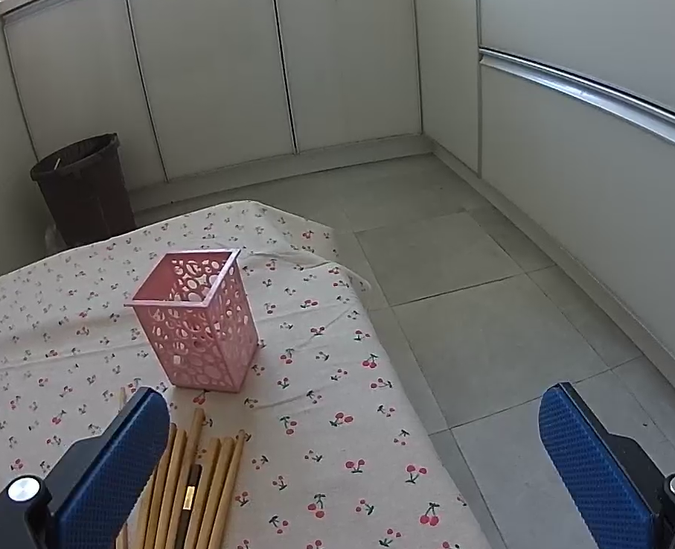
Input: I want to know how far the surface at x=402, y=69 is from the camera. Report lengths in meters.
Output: About 1.264 meters
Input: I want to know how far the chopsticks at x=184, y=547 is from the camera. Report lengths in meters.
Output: About 0.260 meters
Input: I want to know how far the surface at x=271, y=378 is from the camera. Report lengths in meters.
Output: About 0.390 meters
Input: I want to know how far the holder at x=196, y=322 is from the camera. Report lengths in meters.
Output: About 0.339 meters
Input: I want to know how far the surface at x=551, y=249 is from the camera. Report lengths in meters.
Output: About 0.893 meters
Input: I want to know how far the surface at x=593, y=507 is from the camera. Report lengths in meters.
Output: About 0.076 meters
